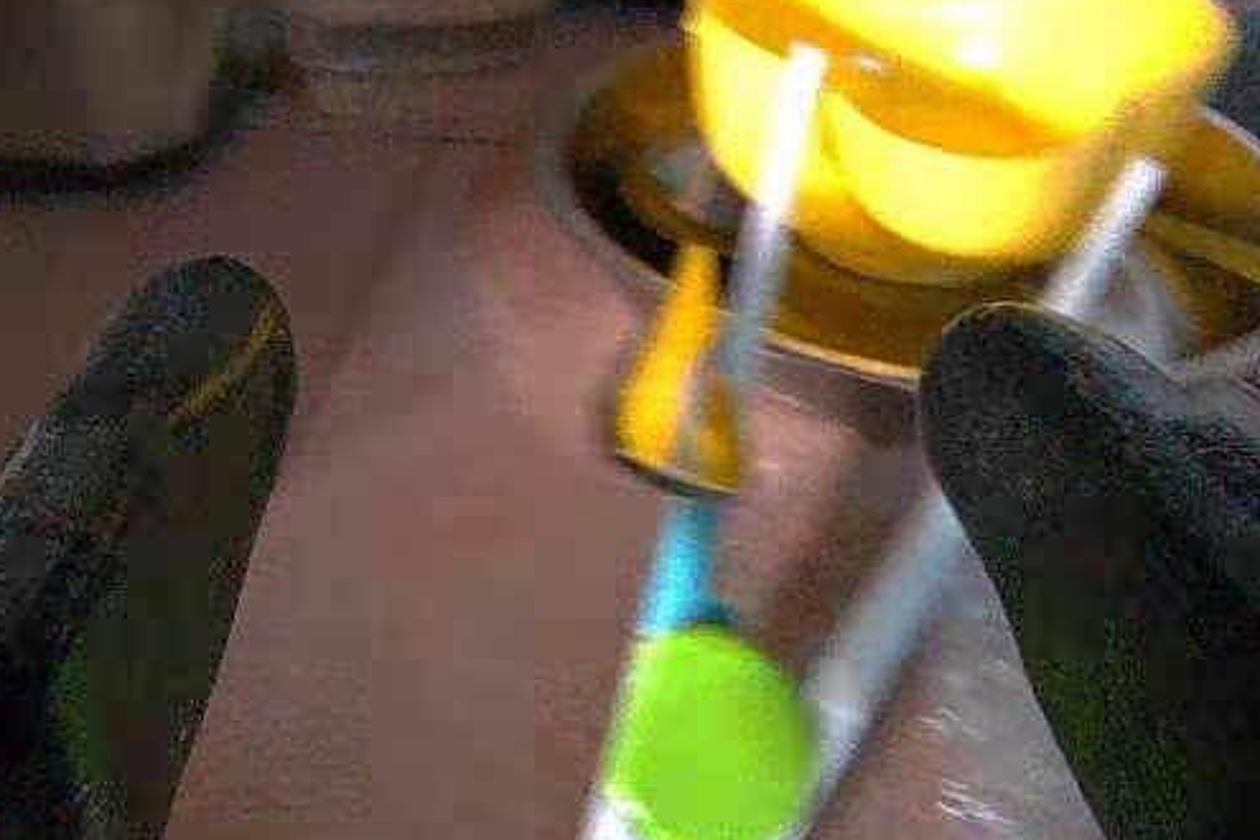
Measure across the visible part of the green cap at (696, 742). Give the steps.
True span ~ 2.5 cm
Edge pixels: (617, 721), (813, 775)
Apparent span = sqrt((813 - 617)**2 + (775 - 721)**2) = 203 px
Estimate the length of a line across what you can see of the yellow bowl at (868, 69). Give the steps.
True span ~ 9.4 cm
Edge pixels: (688, 7), (1125, 159)
Apparent span = sqrt((1125 - 688)**2 + (159 - 7)**2) = 463 px
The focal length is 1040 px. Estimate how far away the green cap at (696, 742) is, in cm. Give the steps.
Distance from the camera = focal length * true span / apparent span = 1040 * 2.5 / 203 = 12.8 cm
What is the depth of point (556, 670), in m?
0.16
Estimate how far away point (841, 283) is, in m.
0.22
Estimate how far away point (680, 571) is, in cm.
15.0
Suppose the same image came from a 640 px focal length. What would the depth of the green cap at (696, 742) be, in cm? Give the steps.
Distance from the camera = focal length * true span / apparent span = 640 * 2.5 / 203 = 7.9 cm
